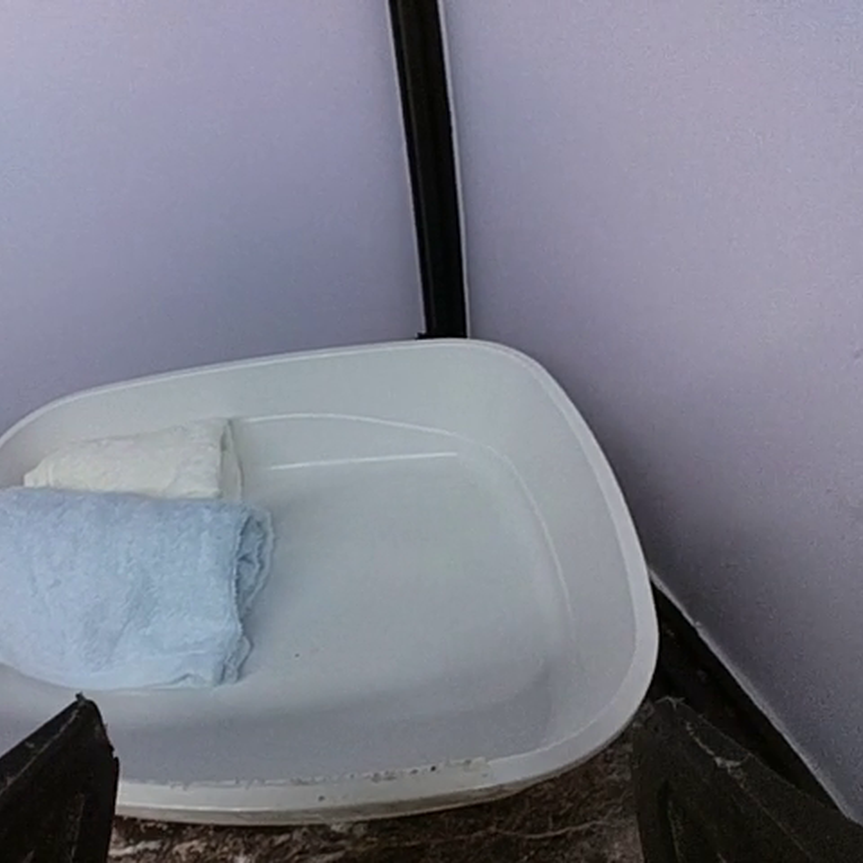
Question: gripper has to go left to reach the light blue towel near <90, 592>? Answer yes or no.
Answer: Yes

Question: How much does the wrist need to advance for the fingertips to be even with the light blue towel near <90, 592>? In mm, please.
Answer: 150

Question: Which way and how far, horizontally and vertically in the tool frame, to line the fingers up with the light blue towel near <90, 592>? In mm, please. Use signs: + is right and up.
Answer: -138, -100

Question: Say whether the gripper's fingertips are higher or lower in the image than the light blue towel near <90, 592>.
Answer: Lower

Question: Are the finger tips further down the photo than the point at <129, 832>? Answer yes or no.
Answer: No

